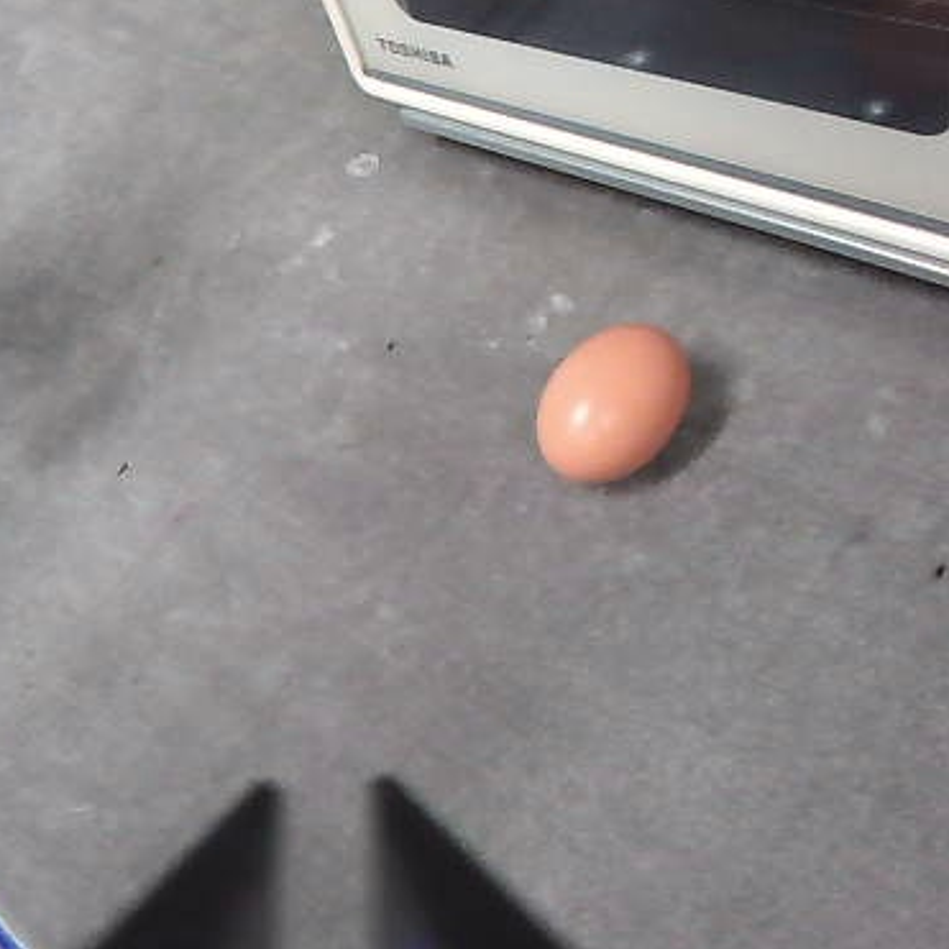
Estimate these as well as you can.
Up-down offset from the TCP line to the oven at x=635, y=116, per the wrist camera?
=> 6.3 centimetres up
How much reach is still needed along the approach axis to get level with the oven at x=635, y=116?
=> about 33.1 centimetres
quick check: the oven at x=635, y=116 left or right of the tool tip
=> right
